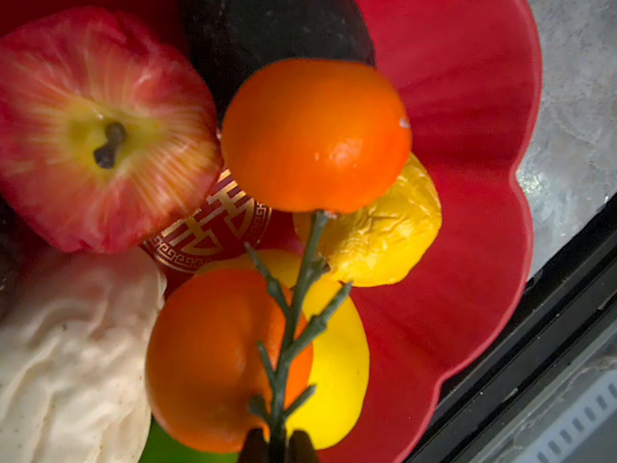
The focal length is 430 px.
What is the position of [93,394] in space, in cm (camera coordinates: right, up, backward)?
(-6.4, -4.4, -12.4)

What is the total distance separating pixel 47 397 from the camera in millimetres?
119

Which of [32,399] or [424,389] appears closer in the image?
[32,399]

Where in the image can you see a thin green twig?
(299, 286)

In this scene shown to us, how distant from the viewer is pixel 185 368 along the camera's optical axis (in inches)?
3.90

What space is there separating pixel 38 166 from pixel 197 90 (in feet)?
0.138

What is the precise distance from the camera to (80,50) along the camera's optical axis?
95 millimetres

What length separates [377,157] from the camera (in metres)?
0.094

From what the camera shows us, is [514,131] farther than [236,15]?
Yes

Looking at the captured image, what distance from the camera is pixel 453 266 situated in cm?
19.4

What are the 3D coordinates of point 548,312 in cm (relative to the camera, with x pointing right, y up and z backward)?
(14.6, -4.6, -28.2)

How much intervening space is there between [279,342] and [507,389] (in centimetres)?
24.3

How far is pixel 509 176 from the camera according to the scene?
0.168m

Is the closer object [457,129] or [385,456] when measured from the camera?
[457,129]

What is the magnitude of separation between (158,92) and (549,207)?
0.743 feet

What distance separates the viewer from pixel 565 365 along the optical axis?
30.3 cm

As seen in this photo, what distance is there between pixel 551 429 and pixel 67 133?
348 mm

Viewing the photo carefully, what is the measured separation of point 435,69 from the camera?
0.550ft
